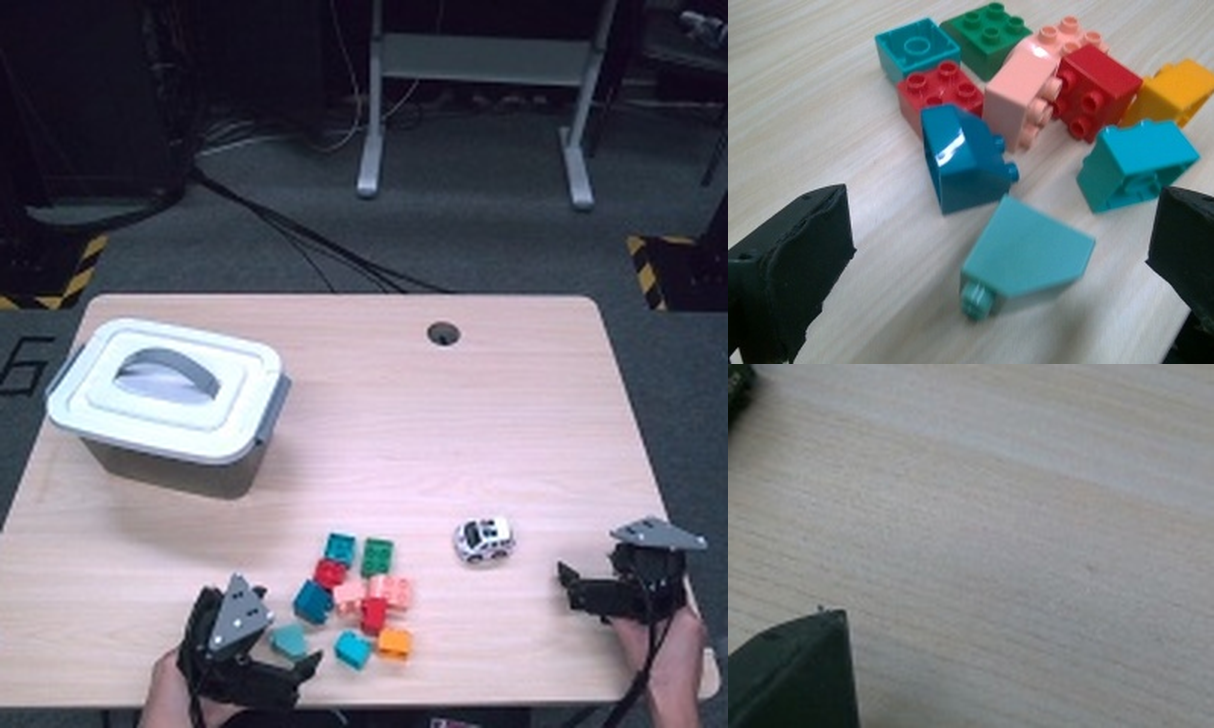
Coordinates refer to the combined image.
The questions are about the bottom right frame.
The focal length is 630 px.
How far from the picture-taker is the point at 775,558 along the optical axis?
0.123m

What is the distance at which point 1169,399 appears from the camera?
0.132 meters

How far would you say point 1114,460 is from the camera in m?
0.125

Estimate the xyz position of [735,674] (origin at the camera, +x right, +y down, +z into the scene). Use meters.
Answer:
(-0.024, 0.014, 0.071)

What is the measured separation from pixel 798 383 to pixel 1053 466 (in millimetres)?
60

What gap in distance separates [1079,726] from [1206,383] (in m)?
0.081

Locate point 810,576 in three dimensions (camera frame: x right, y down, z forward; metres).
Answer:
(-0.028, 0.006, 0.120)

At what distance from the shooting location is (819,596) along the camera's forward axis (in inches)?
4.63

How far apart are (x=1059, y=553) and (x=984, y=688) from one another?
29 millimetres

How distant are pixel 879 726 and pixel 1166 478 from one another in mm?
70

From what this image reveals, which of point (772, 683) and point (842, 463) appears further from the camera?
point (842, 463)

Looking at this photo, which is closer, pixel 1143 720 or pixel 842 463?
pixel 1143 720

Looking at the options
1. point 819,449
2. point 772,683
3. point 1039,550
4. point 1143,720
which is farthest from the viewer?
point 819,449

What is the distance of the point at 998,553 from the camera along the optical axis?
0.384 feet

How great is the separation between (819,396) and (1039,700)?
0.273ft

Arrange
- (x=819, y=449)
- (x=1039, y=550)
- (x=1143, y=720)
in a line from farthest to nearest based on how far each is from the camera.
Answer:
1. (x=819, y=449)
2. (x=1039, y=550)
3. (x=1143, y=720)

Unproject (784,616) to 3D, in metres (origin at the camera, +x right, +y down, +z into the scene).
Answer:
(-0.032, 0.013, 0.117)

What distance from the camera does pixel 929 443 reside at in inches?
5.25

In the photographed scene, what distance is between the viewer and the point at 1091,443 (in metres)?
0.128

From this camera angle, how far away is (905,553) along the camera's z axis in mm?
120

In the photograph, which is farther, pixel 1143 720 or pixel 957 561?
pixel 957 561

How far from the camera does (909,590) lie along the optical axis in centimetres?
11.5

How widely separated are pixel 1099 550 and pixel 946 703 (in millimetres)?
39
